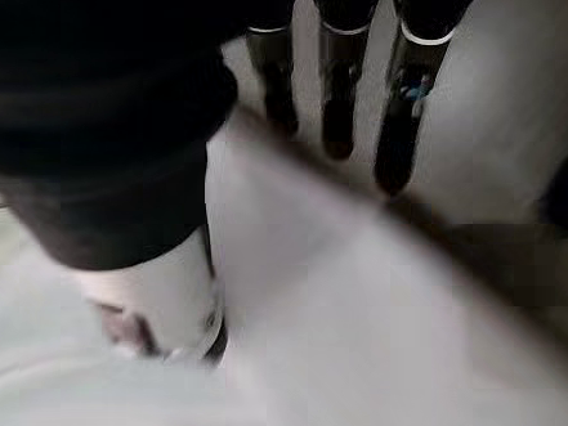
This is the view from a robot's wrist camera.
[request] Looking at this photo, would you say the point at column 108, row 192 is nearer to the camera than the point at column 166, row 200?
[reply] yes
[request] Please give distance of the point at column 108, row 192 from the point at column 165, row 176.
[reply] about 0.8 inches
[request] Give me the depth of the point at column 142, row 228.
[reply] about 6.8 inches
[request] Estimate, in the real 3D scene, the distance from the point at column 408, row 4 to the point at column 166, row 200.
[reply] about 4.4 inches
